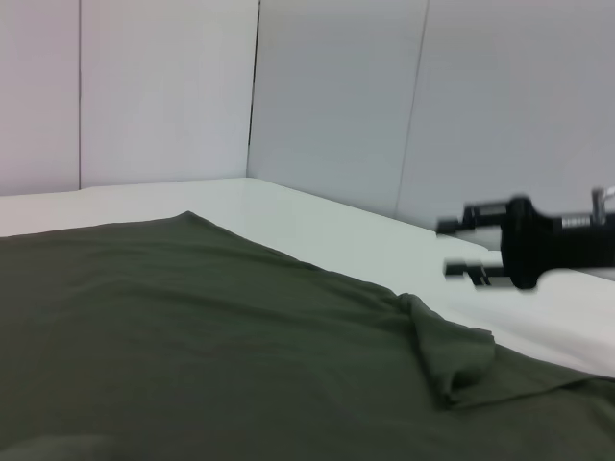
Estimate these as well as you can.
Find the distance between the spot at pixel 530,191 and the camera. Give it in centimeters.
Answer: It's 90.0 centimeters away.
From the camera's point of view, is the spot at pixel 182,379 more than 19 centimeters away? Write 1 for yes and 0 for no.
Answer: 1
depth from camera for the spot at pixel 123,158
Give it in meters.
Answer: Approximately 1.040 meters.
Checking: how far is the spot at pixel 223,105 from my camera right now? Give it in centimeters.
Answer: Maybe 117.0 centimeters.
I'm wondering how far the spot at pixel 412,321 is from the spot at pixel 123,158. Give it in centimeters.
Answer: I'd say 65.7 centimeters.
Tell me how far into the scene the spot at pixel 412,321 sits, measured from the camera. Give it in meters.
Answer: 0.592 meters from the camera.
